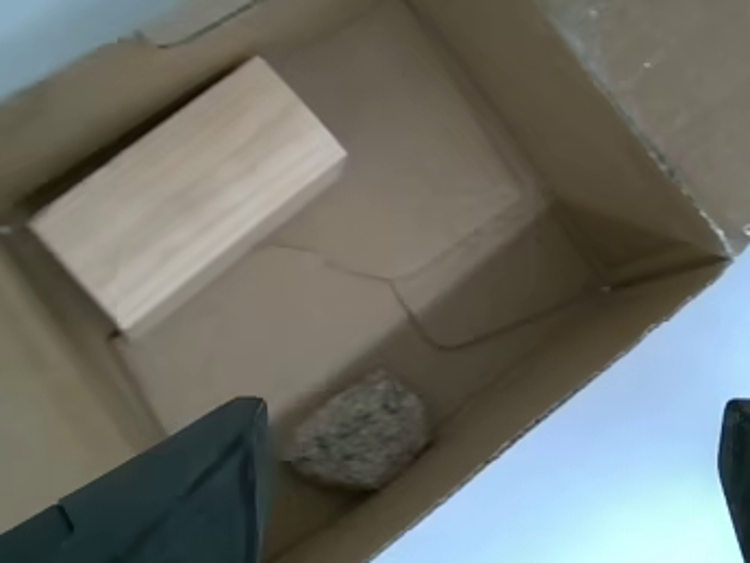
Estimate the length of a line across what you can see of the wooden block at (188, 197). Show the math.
Physical size ≈ 12.3 cm
Edge pixels: (79, 282), (306, 106)
Apparent size = √((306 − 79)² + (282 − 106)²) = 287 px
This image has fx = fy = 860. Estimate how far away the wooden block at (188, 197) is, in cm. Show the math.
Distance from the camera = focal length × physical size ÷ apparent size = 860 × 12.3 ÷ 287 = 36.9 cm
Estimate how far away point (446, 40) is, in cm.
43.6
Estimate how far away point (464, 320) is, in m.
0.426
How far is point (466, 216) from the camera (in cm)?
43.2
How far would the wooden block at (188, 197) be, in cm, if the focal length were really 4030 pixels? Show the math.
Distance from the camera = focal length × physical size ÷ apparent size = 4030 × 12.3 ÷ 287 = 172.7 cm
